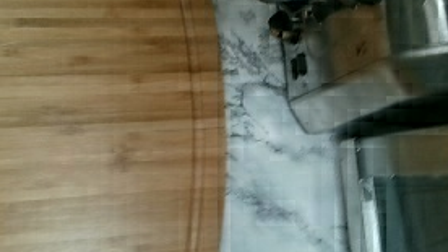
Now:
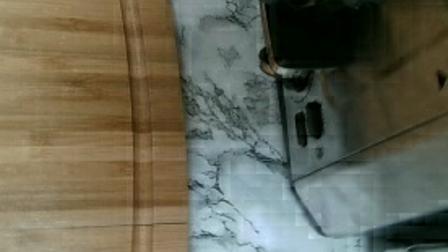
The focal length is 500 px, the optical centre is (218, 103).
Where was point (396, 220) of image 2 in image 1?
[343, 123]
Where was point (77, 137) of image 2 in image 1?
[156, 77]
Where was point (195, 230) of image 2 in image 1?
[228, 132]
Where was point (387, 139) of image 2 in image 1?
[336, 81]
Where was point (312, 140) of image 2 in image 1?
[300, 76]
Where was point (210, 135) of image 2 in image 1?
[236, 72]
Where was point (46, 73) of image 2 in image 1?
[134, 37]
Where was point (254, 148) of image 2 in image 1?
[265, 80]
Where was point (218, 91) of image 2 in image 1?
[241, 42]
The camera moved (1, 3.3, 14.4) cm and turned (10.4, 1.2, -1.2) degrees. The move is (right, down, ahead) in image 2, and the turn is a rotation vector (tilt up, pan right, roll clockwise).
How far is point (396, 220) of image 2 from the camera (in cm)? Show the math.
Match in image 1: (343, 123)
Lens distortion: small
Without the rotation = (343, 123) rotated by (-10.4, -1.2, 1.2) degrees = (333, 218)
Parallax in x = 333 − 396 = -63 px
Pixels from centre = 333 − 218 = 115 px
Depth = (focal length × move right − pixels from centre × move ahead) ÷ parallax = (500 × 1 − 115 × 14.4) ÷ (-63) = (500 − 1656) ÷ (-63) = -1156 ÷ (-63) = 18.3 cm
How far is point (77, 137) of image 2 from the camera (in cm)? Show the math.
Match in image 1: (156, 77)
Lens distortion: small
Without the rotation = (156, 77) rotated by (-10.4, -1.2, 1.2) degrees = (144, 167)
Parallax in x = 144 − 77 = 67 px
Pixels from centre = 144 − 218 = -74 px
Depth = (focal length × move right − pixels from centre × move ahead) ÷ parallax = (500 × 1 − (-74) × 14.4) ÷ 67 = (500 − (-1065.6)) ÷ 67 = 1565.6 ÷ 67 = 23.4 cm
